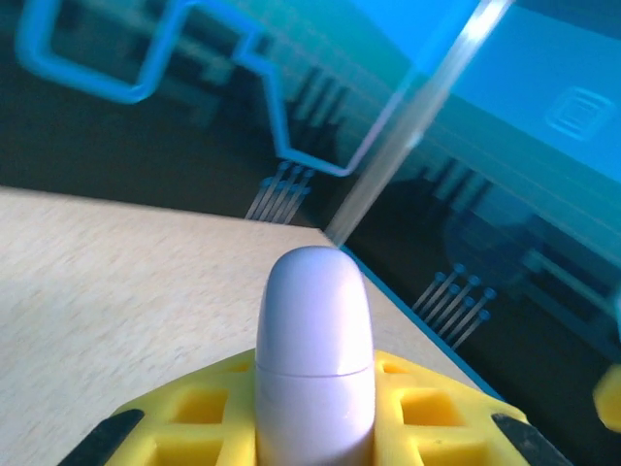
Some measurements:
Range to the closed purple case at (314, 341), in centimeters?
Looks like 6 cm.
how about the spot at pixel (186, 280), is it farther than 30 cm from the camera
Yes.
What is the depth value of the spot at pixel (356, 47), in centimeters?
Approximately 62 cm.
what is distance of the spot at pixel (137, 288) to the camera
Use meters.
Around 0.41 m.
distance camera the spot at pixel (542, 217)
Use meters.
Around 0.68 m.
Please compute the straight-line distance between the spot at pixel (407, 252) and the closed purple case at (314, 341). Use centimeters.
About 80 cm apart.
